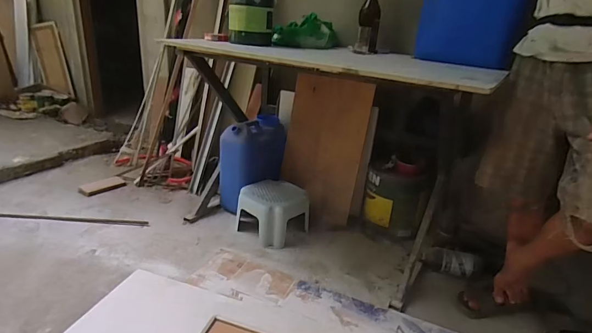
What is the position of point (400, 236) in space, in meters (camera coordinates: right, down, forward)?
(0.443, 0.295, 1.557)

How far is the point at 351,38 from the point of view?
5.620 feet

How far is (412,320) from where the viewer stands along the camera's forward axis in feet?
3.778

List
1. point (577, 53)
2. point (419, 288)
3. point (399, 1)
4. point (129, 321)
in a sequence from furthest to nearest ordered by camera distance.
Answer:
point (399, 1) > point (419, 288) > point (129, 321) > point (577, 53)

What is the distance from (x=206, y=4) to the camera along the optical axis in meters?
1.881

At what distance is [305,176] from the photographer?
171.5 centimetres

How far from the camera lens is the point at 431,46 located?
53.54 inches

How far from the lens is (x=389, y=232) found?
158.1 centimetres

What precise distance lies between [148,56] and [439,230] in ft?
6.936

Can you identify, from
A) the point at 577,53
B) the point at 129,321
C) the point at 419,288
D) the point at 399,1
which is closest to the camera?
the point at 577,53

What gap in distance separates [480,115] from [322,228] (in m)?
0.798

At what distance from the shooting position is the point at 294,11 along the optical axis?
1790mm

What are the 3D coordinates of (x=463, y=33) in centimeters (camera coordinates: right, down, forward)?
(57.8, -45.9, 126.2)

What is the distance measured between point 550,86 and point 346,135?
0.805 meters

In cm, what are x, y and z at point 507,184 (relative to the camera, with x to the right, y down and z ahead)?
(66.7, 5.8, 115.7)

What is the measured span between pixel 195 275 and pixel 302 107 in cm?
86.2

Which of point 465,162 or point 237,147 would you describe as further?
point 237,147

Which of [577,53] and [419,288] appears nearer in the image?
[577,53]

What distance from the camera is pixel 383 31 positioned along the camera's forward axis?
1.591 m

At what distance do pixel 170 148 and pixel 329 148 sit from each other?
90.2 cm

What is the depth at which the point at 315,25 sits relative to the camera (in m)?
1.499

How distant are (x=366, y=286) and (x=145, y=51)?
2.097 meters

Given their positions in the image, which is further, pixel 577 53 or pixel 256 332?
pixel 256 332
